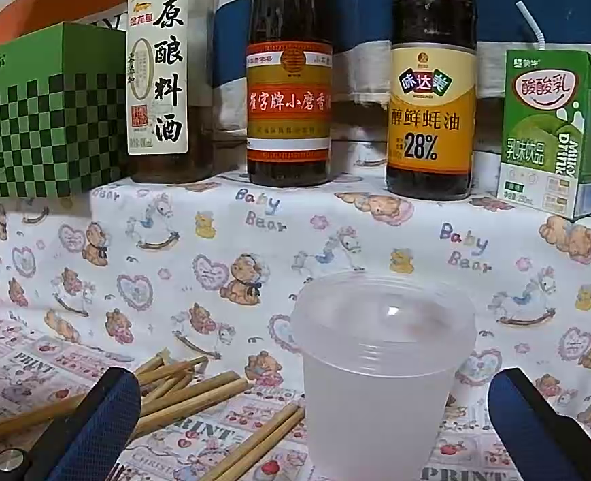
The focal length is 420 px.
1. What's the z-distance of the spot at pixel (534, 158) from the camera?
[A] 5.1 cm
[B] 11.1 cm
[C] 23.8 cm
[C]
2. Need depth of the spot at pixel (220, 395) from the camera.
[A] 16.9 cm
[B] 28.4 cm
[B]
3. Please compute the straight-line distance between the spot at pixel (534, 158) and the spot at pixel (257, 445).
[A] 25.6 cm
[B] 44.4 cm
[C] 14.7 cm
[A]
